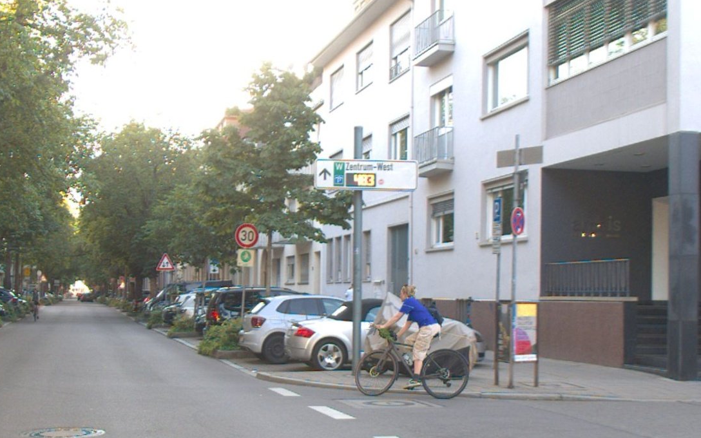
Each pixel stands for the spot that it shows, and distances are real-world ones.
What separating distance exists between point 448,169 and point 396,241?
20.6 ft

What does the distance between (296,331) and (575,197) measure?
725cm

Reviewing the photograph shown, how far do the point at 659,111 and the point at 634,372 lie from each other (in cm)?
449

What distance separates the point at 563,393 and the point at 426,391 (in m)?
2.20

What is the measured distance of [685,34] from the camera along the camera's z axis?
18.4m

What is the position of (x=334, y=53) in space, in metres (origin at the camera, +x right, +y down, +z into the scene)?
(-0.67, -6.21, 41.40)

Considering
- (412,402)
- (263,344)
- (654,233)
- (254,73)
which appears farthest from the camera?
(254,73)

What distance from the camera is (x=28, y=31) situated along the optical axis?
19.5 m

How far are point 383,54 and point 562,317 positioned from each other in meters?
16.1

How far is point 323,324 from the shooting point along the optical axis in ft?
65.8

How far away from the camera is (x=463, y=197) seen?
2809 centimetres

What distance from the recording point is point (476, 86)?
27.4 m

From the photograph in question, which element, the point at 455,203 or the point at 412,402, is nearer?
the point at 412,402

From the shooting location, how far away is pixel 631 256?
78.1 ft

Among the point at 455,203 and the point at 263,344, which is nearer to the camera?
the point at 263,344

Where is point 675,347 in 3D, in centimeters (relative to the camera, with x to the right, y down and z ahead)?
(554, 210, 1817)

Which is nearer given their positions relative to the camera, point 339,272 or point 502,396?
point 502,396

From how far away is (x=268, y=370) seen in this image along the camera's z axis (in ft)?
68.8

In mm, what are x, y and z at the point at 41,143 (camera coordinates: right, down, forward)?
(-10436, -2439, 34664)

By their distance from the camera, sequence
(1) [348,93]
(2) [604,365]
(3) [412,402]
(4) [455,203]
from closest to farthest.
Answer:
(3) [412,402] → (2) [604,365] → (4) [455,203] → (1) [348,93]

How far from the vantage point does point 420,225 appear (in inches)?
1237

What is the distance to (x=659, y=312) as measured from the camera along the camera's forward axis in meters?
21.3

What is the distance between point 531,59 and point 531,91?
71 centimetres
